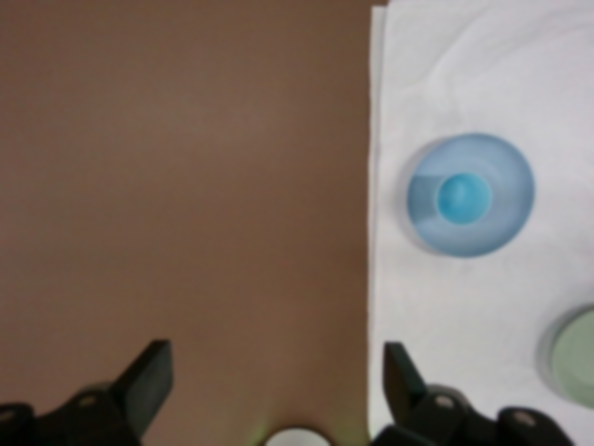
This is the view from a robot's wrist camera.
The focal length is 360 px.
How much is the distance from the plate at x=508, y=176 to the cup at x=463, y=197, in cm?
Just about 7.5 centimeters.
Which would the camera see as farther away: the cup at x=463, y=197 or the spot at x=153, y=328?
The spot at x=153, y=328, by depth.
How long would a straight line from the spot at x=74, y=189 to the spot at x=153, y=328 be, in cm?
Roughly 28.4 centimeters in a straight line.
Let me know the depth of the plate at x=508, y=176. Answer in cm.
It's roughly 56.4 centimeters from the lens.
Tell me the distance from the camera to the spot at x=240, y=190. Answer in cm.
Approximately 60.4 centimeters.
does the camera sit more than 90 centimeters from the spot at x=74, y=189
No
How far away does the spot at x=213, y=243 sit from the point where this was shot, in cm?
Looks like 62.5 centimeters.
